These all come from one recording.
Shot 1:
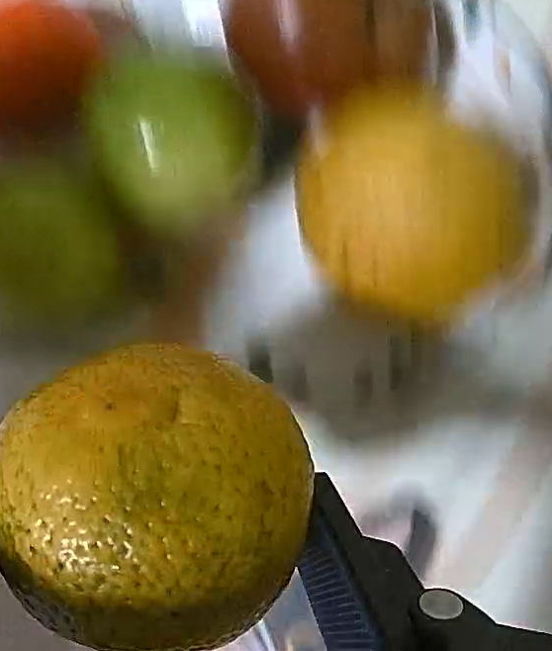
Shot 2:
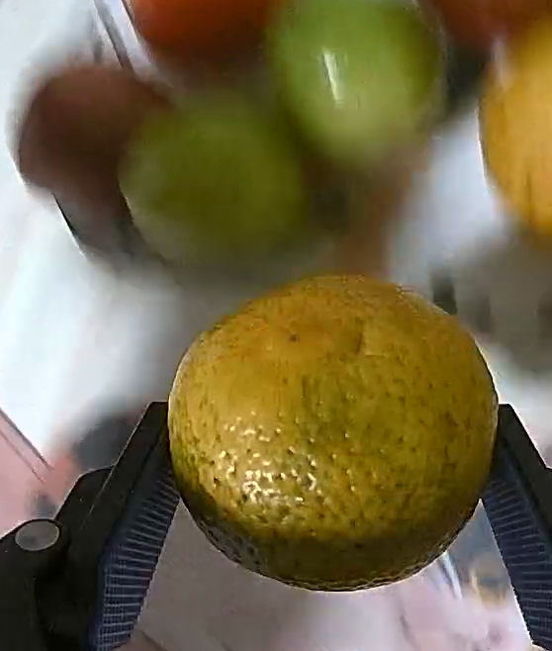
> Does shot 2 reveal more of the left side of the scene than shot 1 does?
yes
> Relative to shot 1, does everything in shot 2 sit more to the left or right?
right
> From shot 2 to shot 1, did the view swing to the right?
yes
